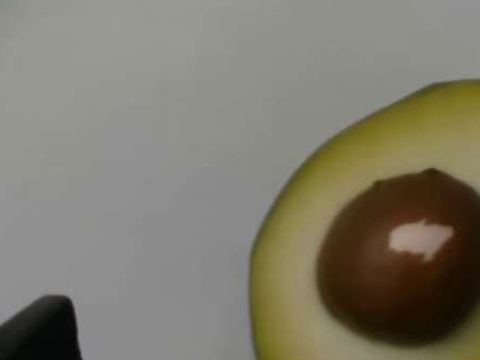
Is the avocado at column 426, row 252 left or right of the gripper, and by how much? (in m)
0.020 metres right
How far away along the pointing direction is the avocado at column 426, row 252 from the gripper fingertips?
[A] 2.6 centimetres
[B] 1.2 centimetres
[B] 1.2 centimetres
